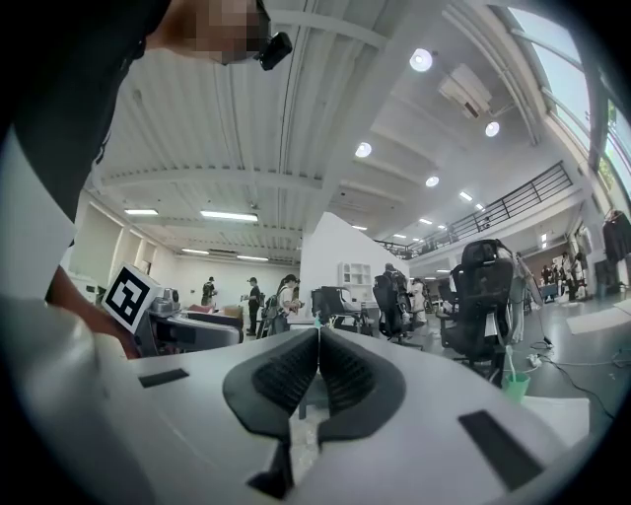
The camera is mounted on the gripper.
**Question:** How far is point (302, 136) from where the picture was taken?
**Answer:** Maybe 156 cm.

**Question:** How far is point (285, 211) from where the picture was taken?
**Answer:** Maybe 318 cm.

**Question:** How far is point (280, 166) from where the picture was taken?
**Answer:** Maybe 201 cm.

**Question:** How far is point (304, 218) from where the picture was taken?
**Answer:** Maybe 345 cm.

